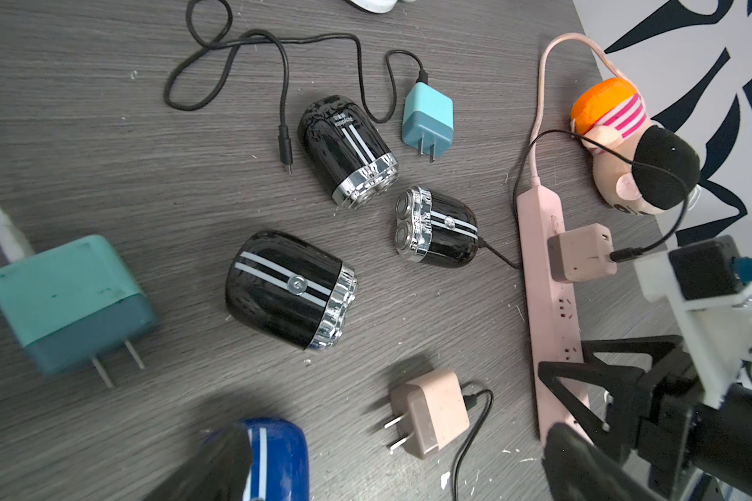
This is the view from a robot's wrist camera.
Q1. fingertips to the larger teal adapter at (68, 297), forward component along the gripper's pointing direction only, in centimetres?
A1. about 5 centimetres

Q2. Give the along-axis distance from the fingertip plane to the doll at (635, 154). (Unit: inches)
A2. about 13 inches

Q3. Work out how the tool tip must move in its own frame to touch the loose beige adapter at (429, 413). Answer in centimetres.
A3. 2 centimetres to the right, 8 centimetres down, 8 centimetres forward

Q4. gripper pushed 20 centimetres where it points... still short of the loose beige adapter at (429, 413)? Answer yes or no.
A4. no

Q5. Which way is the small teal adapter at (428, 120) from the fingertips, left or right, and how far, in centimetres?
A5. 3 centimetres to the right

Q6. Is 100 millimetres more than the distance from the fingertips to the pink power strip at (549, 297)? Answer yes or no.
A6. no

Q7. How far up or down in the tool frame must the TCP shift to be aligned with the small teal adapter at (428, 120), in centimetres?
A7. 7 centimetres up

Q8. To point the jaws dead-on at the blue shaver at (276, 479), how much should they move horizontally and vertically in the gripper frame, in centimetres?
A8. 5 centimetres to the left, 6 centimetres down

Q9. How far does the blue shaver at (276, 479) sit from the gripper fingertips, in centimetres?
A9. about 9 centimetres

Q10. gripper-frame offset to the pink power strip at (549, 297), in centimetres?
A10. 15 centimetres to the right, 7 centimetres down, 18 centimetres forward

